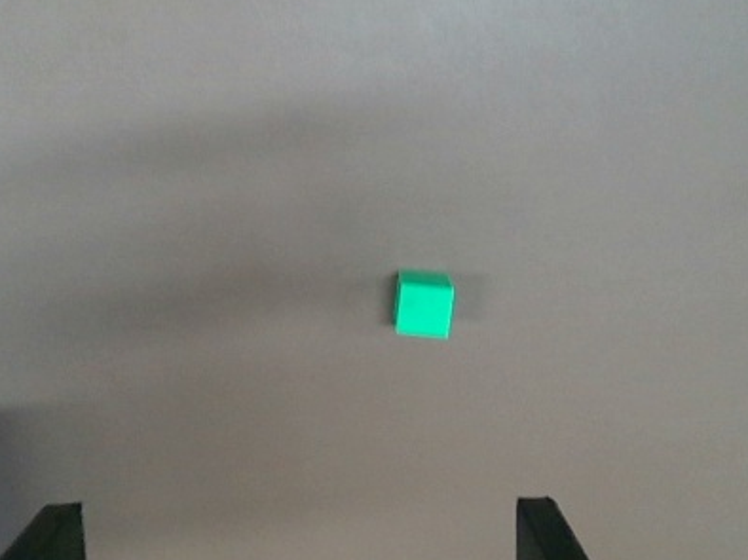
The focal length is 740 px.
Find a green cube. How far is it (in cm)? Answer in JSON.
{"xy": [422, 306], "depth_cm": 49.9}
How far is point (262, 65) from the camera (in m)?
0.478
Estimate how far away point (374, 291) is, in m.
0.520
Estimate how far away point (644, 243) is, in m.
0.504
